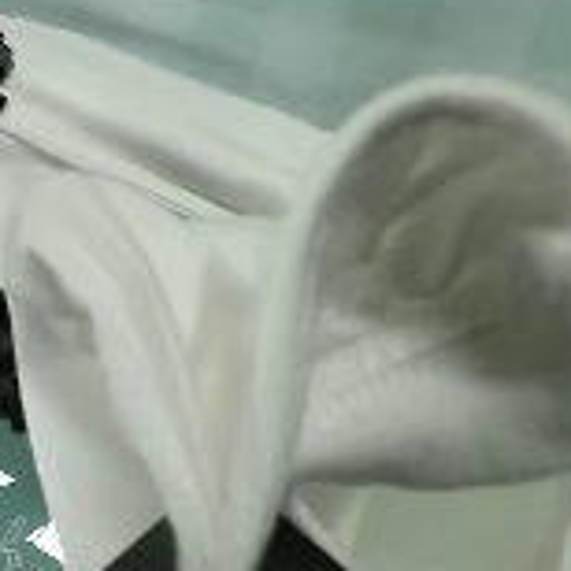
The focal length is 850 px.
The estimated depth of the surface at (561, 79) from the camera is 34.9 cm.
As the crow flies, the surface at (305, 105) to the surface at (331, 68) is 2.0 cm.
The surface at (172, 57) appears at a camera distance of 43.6 cm.
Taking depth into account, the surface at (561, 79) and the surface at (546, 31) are 2.0 cm apart.
